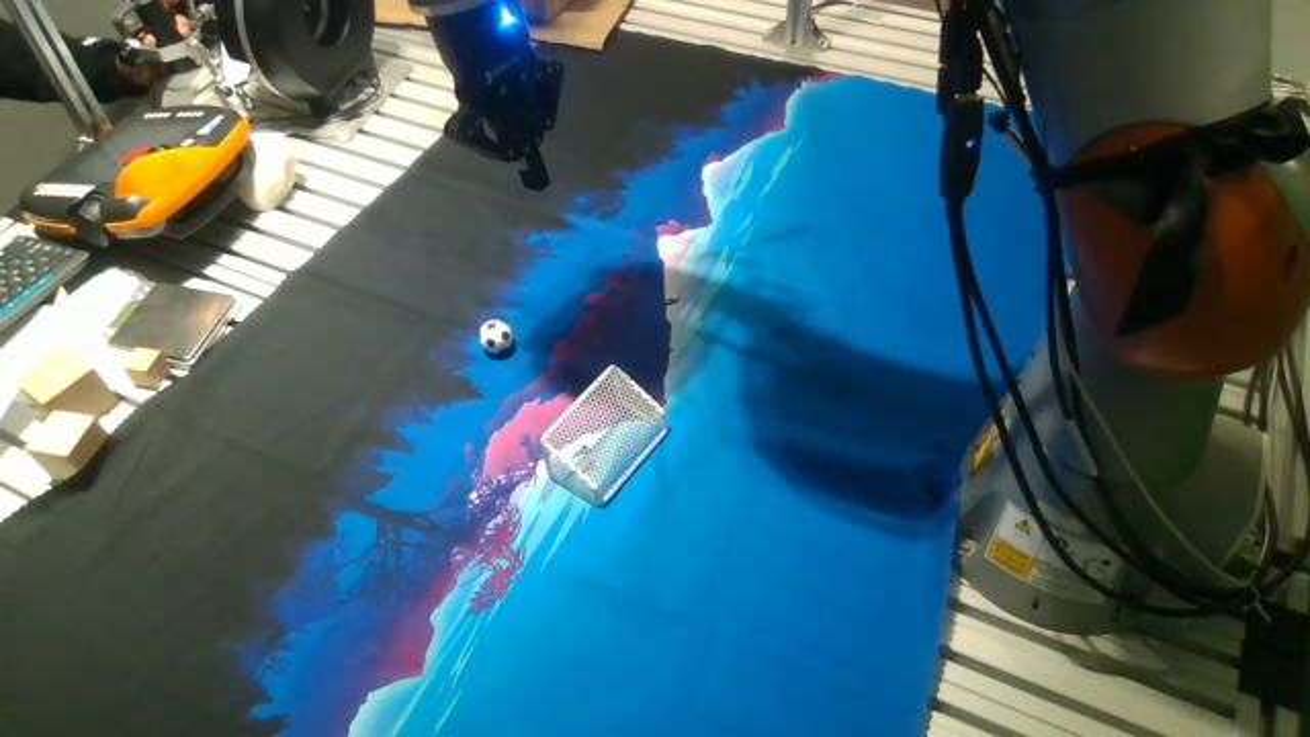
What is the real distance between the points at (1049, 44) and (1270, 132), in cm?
11.0
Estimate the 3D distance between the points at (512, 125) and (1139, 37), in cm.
47.8
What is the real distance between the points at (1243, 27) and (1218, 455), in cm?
31.5
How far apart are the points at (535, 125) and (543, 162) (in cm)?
3.4
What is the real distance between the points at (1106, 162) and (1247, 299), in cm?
9.5
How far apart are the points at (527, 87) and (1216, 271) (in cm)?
52.3
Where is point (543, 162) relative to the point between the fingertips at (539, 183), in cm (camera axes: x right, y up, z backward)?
0.6, 1.4, 1.8
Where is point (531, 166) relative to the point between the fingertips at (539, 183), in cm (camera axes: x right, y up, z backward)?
-0.4, 0.9, 2.7
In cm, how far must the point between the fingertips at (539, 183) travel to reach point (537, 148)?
3.7
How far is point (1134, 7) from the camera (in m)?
0.44
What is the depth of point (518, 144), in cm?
79.0
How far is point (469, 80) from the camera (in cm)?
73.8
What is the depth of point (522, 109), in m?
0.79
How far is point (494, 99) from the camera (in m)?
0.76
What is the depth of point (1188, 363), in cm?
48.7
